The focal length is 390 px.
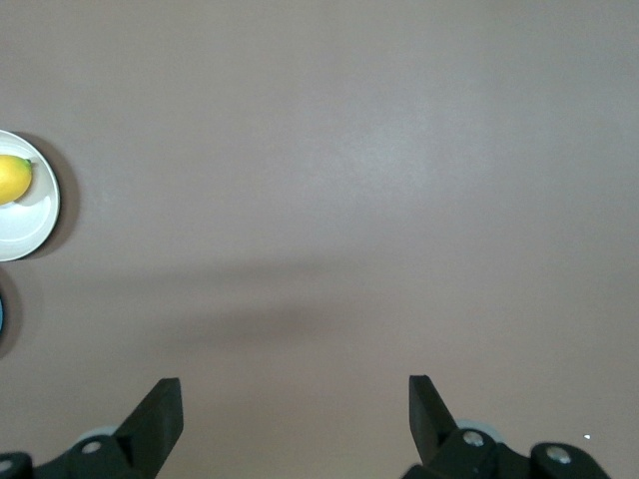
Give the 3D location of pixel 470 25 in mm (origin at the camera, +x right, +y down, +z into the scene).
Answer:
(216, -313, 555)

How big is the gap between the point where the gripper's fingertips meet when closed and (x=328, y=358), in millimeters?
463

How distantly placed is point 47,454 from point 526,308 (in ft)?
2.662

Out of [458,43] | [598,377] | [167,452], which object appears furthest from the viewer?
[598,377]

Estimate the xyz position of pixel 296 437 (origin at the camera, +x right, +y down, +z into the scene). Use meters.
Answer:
(-0.042, 0.319, 0.623)

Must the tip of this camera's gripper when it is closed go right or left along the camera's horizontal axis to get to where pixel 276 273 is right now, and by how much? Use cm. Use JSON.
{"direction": "left", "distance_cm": 6.0}

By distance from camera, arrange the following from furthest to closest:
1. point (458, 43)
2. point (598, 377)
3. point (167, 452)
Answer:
point (598, 377) > point (458, 43) > point (167, 452)

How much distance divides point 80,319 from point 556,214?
76.1 centimetres

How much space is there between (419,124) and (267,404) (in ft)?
1.630

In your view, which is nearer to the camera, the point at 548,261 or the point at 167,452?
the point at 167,452

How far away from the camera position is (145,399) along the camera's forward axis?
130mm

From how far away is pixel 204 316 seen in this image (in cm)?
60.7

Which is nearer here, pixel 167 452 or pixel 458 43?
pixel 167 452

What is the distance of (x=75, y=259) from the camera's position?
0.605 meters

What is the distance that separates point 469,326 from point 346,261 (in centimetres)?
21.7

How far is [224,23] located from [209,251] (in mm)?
340

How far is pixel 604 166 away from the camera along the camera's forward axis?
0.569 meters

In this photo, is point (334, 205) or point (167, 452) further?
point (334, 205)

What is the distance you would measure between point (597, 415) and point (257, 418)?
54.3 centimetres

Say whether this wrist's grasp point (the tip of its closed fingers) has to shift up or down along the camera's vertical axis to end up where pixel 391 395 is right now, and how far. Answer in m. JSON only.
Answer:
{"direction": "down", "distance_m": 0.186}

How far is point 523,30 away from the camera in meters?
0.554

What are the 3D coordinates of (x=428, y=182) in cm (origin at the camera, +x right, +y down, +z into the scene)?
(16.0, -8.8, 57.9)

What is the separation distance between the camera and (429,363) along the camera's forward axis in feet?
1.988

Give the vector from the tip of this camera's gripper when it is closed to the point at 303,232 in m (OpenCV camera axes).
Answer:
(-0.018, -0.074, 0.427)

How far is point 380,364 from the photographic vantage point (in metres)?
0.608

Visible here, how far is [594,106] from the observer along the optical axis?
1.842 feet

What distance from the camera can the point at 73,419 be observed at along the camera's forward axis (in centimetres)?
63.0
